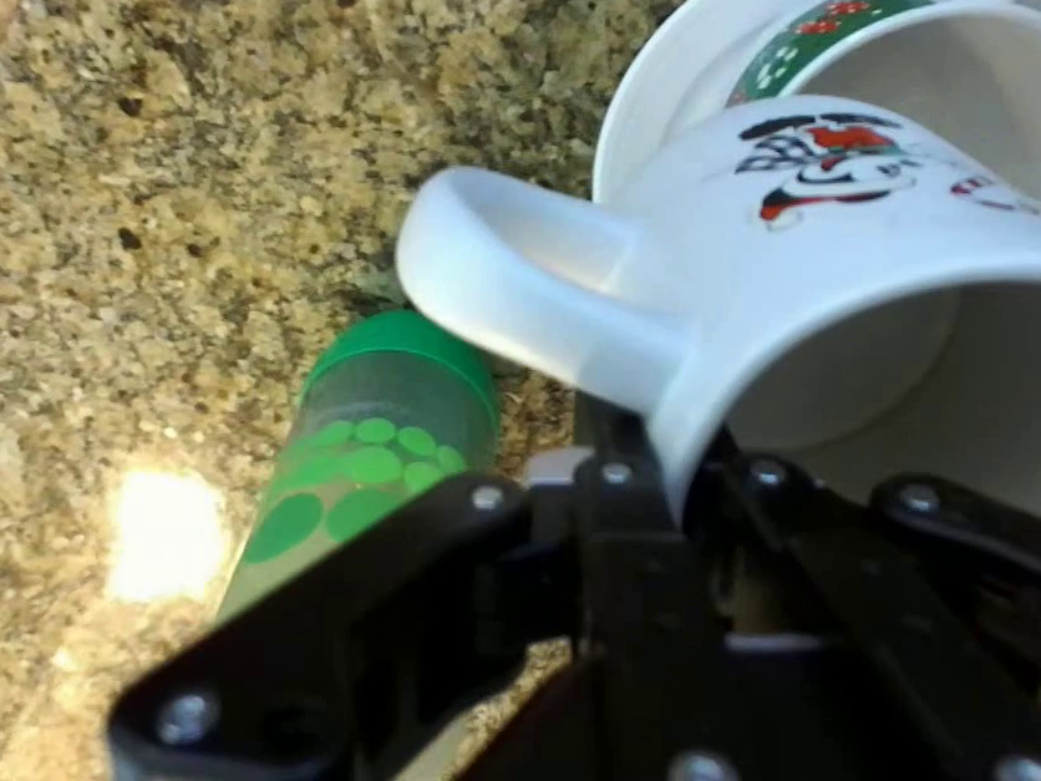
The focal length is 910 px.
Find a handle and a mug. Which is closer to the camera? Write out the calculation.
Handle: at (471, 243), depth ≈ 15.0 cm
Mug: at (819, 290), depth ≈ 13.0 cm
Depths: 13.0 < 15.0
Answer: mug
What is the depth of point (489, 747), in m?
0.083
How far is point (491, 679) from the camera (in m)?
0.123
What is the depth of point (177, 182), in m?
0.394
